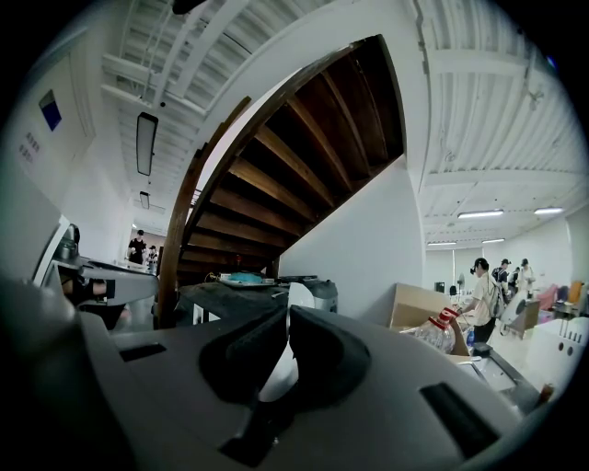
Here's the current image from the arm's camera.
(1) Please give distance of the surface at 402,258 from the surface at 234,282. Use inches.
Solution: 57.8
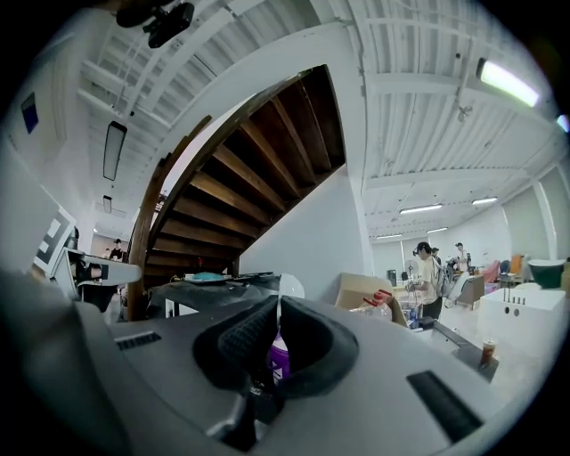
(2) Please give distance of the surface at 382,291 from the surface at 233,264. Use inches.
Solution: 77.0
